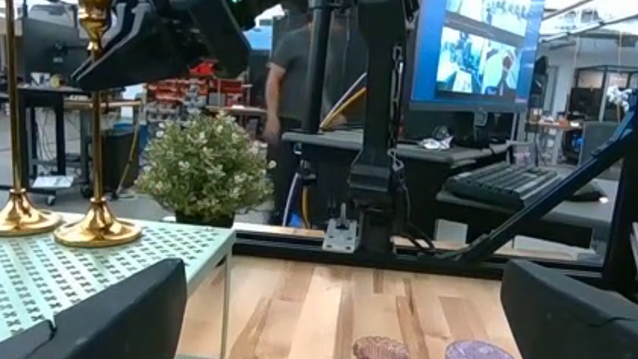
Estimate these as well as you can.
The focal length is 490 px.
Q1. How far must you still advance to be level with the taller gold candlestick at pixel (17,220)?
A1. 23.0 cm.

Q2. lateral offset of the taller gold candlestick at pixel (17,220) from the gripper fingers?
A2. Left 21.8 cm.

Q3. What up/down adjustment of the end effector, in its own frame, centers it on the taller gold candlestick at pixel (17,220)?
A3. Down 8.4 cm.

